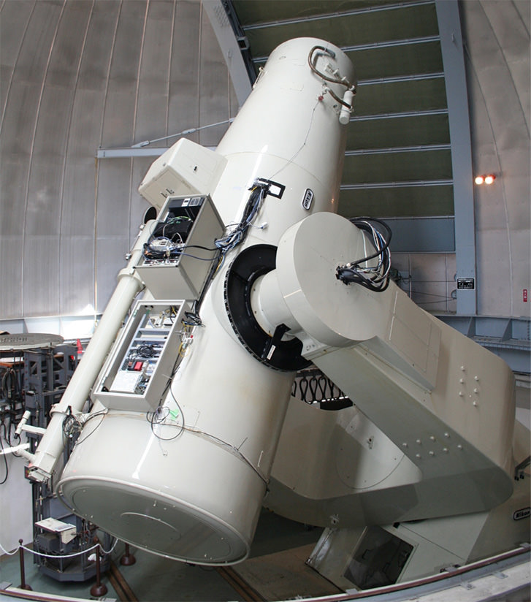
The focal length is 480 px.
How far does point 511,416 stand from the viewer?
4.04m

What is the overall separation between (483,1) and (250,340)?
7.85 meters

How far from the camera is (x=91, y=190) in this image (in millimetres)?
11320

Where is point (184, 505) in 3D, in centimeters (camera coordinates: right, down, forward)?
(-49, 124, 290)

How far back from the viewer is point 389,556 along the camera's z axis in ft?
18.2

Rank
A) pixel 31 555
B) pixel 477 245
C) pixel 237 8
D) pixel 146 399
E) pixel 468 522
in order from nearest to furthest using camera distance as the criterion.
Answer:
pixel 146 399, pixel 468 522, pixel 31 555, pixel 237 8, pixel 477 245

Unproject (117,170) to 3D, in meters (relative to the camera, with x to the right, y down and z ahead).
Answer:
(-3.53, -3.12, 11.38)

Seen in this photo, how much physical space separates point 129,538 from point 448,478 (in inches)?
102

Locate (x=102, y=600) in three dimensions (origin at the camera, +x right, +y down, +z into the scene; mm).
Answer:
(-1392, 2556, 4062)

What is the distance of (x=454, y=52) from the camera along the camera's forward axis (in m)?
8.08

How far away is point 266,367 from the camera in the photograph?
11.6 feet

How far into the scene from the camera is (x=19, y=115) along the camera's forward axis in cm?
1041

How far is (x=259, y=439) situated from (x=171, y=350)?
2.96 feet

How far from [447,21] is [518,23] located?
1223 millimetres

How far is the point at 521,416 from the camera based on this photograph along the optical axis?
8352mm

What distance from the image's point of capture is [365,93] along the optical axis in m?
8.80

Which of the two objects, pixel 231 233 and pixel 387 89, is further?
pixel 387 89

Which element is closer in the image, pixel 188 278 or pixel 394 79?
pixel 188 278

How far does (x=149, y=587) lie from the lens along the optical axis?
4.99 m

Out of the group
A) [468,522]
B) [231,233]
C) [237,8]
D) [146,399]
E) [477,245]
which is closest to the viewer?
[146,399]

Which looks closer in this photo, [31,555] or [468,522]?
[468,522]

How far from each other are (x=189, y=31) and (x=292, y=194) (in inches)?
347

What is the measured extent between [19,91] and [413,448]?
428 inches
